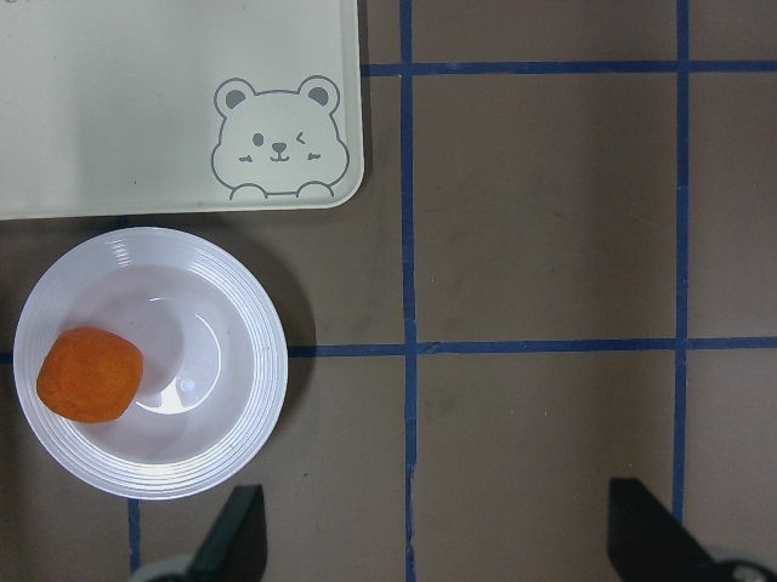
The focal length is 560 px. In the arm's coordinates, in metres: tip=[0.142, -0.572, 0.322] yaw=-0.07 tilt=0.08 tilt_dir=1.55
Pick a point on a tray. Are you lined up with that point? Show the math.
Tray: at (171, 106)
Going straight down, the gripper lands at: (408, 354)
Error right in the image ~ -0.195 m
Error up in the image ~ 0.213 m
Image right, in the arm's axes = (cos(yaw), sin(yaw)) = (cos(-0.07), sin(-0.07)) = (0.998, -0.070)
Image up, in the arm's axes = (-sin(yaw), cos(yaw)) = (0.070, 0.998)
Move = error right * image right + error up * image up = -0.195 * (0.998, -0.070) + 0.213 * (0.070, 0.998) = (-0.180, 0.226) m
New position = tip + move = (0.142, -0.572) + (-0.180, 0.226) = (-0.038, -0.346) m
Length of the move = sqrt((-0.180)**2 + 0.226**2) = 0.289 m
Lined up (within 0.02 m)? 0.289 >= 0.02, so no
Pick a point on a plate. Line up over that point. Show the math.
Plate: at (160, 287)
Going straight down, the gripper lands at: (408, 354)
Error right in the image ~ -0.207 m
Error up in the image ~ 0.061 m
Image right, in the arm's axes = (cos(yaw), sin(yaw)) = (cos(-0.07), sin(-0.07)) = (0.998, -0.070)
Image up, in the arm's axes = (-sin(yaw), cos(yaw)) = (0.070, 0.998)
Move = error right * image right + error up * image up = -0.207 * (0.998, -0.070) + 0.061 * (0.070, 0.998) = (-0.202, 0.075) m
New position = tip + move = (0.142, -0.572) + (-0.202, 0.075) = (-0.060, -0.497) m
Length of the move = sqrt((-0.202)**2 + 0.075**2) = 0.215 m
Lined up already (within 0.02 m)? 0.215 >= 0.02, so no
